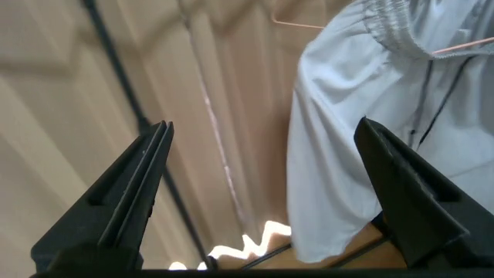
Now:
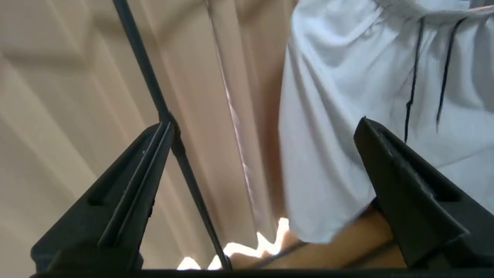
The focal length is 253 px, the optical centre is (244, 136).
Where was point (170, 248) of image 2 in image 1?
[159, 252]
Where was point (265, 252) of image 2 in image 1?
[252, 254]
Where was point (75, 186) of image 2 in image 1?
[62, 188]
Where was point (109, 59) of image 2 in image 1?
[93, 68]
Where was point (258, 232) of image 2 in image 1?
[244, 235]
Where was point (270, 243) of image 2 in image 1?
[256, 245]
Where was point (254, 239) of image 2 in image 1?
[240, 242]
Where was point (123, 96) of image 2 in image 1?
[106, 103]
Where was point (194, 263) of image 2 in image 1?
[182, 266]
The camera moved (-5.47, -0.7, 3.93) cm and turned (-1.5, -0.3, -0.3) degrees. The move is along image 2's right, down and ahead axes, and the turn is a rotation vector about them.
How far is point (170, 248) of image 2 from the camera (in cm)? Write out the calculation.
In image 1: (159, 252)
Lens distortion: small
With the camera's turn undone = (159, 252) rotated by (1.5, 0.3, 0.3) degrees = (161, 243)
Parallax in x = 161 - 170 = -9 px, too small to triangulate
Depth by eye ≈ 97.9 cm
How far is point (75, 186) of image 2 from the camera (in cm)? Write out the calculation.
In image 1: (62, 188)
Lens distortion: small
With the camera's turn undone = (62, 188) rotated by (1.5, 0.3, 0.3) degrees = (65, 180)
Parallax in x = 65 - 75 = -10 px
Pixels from centre = 65 - 244 = -179 px
Depth = (focal length * move right - pixels from centre * move ahead) / parallax = (253 * (-5.47) - (-179) * 3.93) / (-10) = (-1383.91 - (-703.47)) / (-10) = -680.44 / (-10) = 68.0 cm
